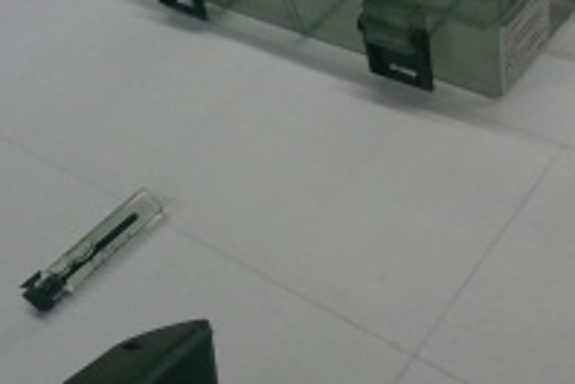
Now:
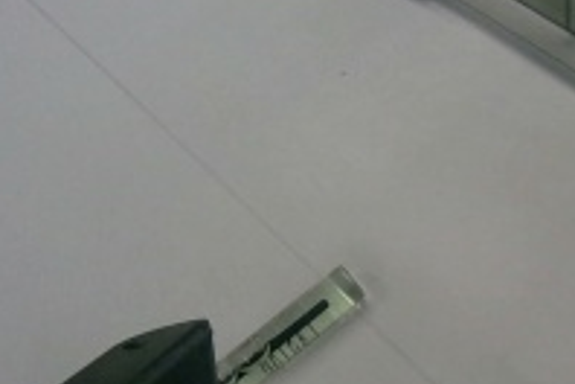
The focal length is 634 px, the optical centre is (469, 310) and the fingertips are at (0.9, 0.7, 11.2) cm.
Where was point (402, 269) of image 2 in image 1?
[191, 189]
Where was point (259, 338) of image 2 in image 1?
[86, 242]
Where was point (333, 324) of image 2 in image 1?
[142, 229]
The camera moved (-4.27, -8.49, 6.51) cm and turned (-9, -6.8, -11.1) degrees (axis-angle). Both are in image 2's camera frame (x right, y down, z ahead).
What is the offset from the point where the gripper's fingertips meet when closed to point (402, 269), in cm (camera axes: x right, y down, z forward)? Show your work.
In image 1: (191, 189)
Lens distortion: small
With the camera's turn undone = (191, 189) rotated by (9, 6.8, 11.1) degrees = (303, 44)
Shift in y = 44 - 269 = -225 px
Pixels from centre = 44 - 310 = -266 px
Depth = (focal length · move down - pixels from centre · move ahead) / shift = (634 · (-8.49) - (-266) · 6.51) / (-225) = (-5382.66 - (-1731.66)) / (-225) = -3651 / (-225) = 16.2 cm
Right of the camera = (x - centre x) · depth / focal length = (402 - 469) · 16.2 / 634 = -1.7 cm
Down from the camera = (y - centre y) · depth / focal length = (269 - 310) · 16.2 / 634 = -1.0 cm
Offset = (right, down, depth) - fingertips = (-1.7, -1.0, 16.2) - (0.9, 0.7, 11.2) = (-2.6, -1.7, 5.0) cm
Is that point where the fingertips would close? no
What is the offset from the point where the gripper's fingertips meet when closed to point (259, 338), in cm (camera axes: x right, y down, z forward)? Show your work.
In image 1: (86, 242)
Lens distortion: small
With the camera's turn undone = (86, 242) rotated by (9, 6.8, 11.1) degrees = (199, 82)
Shift in y = 82 - 338 = -256 px
Pixels from centre = 82 - 310 = -228 px
Depth = (focal length · move down - pixels from centre · move ahead) / shift = (634 · (-8.49) - (-228) · 6.51) / (-256) = (-5382.66 - (-1484.28)) / (-256) = -3898.38 / (-256) = 15.2 cm
Right of the camera = (x - centre x) · depth / focal length = (259 - 469) · 15.2 / 634 = -5.0 cm
Down from the camera = (y - centre y) · depth / focal length = (338 - 310) · 15.2 / 634 = 0.7 cm
Offset = (right, down, depth) - fingertips = (-5.0, 0.7, 15.2) - (0.9, 0.7, 11.2) = (-5.9, 0.0, 4.0) cm
Is that point where the fingertips would close? no
